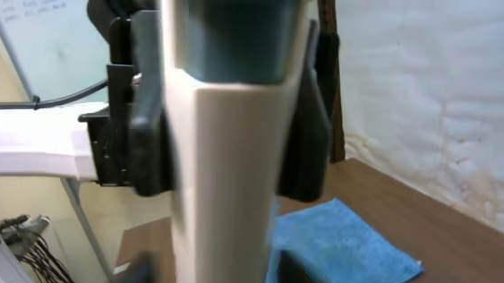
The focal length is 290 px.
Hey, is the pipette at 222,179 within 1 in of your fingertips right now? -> no
